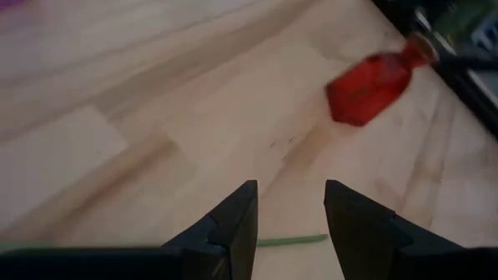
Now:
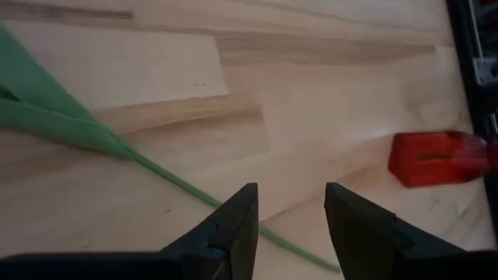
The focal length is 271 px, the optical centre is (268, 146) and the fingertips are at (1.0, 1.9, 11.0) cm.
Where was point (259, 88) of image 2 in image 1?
[160, 124]
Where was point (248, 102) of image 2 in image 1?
[154, 141]
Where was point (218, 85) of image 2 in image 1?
[116, 143]
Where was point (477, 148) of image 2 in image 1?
[395, 60]
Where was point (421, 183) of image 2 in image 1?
[371, 114]
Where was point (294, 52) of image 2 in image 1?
[181, 73]
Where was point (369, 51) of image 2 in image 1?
[261, 28]
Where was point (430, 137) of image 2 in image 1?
[356, 72]
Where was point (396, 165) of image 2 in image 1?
[339, 112]
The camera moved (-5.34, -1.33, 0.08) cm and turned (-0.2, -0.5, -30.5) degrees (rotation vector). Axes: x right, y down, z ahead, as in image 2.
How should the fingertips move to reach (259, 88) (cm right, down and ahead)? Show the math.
In image 1: (160, 124)
Lens distortion: small
Without the rotation = (160, 124) rotated by (0.2, 0.5, 30.5) degrees = (189, 72)
Shift in x = 189 − 259 = -70 px
Pixels from centre = 189 − 268 = -79 px
Depth = (focal length × move right − pixels from centre × move ahead) / shift = (271 × (-5.34) − (-79) × 0.08) / (-70) = (-1447.14 − (-6.32)) / (-70) = -1440.82 / (-70) = 20.6 cm
Right of the camera = (x − centre x) × depth / focal length = (259 − 268) × 20.6 / 271 = -0.7 cm
Down from the camera = (y − centre y) × depth / focal length = (88 − 146) × 20.6 / 271 = -4.4 cm
Offset = (right, down, depth) − fingertips = (-0.7, -4.4, 20.6) − (1.0, 1.9, 11.0) = (-1.7, -6.3, 9.6) cm
Between the fingers? no
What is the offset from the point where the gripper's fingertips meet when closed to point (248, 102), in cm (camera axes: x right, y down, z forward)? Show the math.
In image 1: (154, 141)
Lens distortion: small
Without the rotation = (154, 141) rotated by (0.2, 0.5, 30.5) degrees = (175, 84)
Shift in x = 175 − 248 = -73 px
Pixels from centre = 175 − 268 = -93 px
Depth = (focal length × move right − pixels from centre × move ahead) / shift = (271 × (-5.34) − (-93) × 0.08) / (-73) = (-1447.14 − (-7.44)) / (-73) = -1439.7 / (-73) = 19.7 cm
Right of the camera = (x − centre x) × depth / focal length = (248 − 268) × 19.7 / 271 = -1.5 cm
Down from the camera = (y − centre y) × depth / focal length = (102 − 146) × 19.7 / 271 = -3.2 cm
Offset = (right, down, depth) − fingertips = (-1.5, -3.2, 19.7) − (1.0, 1.9, 11.0) = (-2.5, -5.1, 8.7) cm
Between the fingers? no
